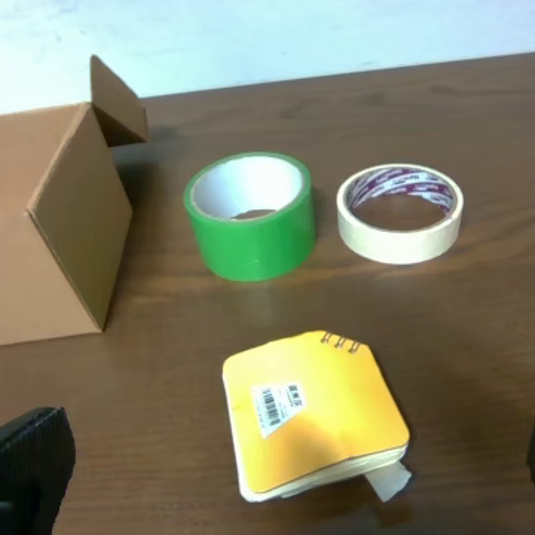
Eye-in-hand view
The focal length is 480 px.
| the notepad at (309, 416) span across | 0.08 metres |
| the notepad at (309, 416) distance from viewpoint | 0.23 metres |
